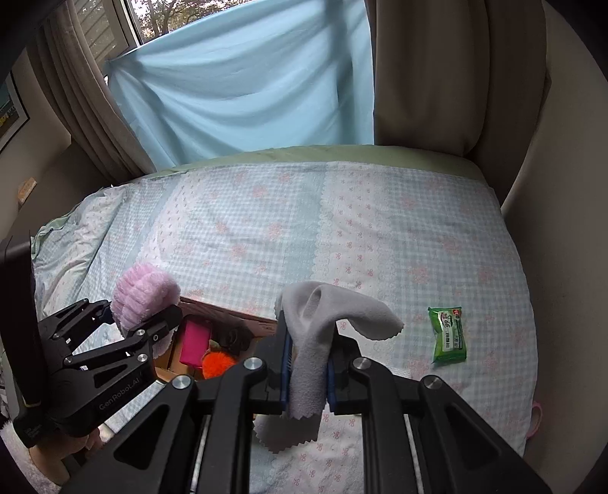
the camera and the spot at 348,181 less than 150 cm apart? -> Yes.
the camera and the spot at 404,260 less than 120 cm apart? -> Yes.
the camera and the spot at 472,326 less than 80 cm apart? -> Yes.
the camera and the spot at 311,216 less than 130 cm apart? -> Yes.
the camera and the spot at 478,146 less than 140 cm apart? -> Yes.
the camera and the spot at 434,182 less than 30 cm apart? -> No.
